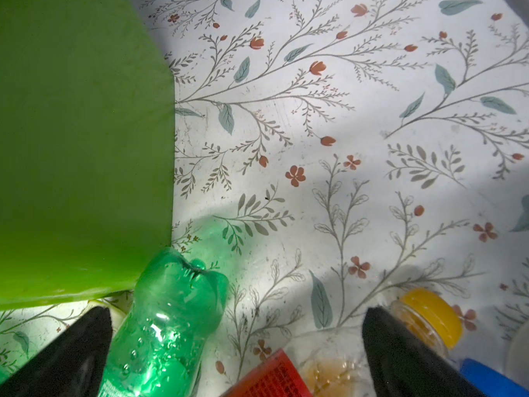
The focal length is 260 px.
1. Suppose a robot must pull the green bottle seen at (168, 328), not push it, so it ends up further off-centre in the image. Which side of the green bottle seen at (168, 328) should the gripper hold, right or left?
Left.
2. To narrow the gap between the red-labelled bottle seen at (269, 384) and the green bottle seen at (168, 328) by nudging only the green bottle seen at (168, 328), which side of the green bottle seen at (168, 328) do you touch, left or right, in the camera's view?
Left.
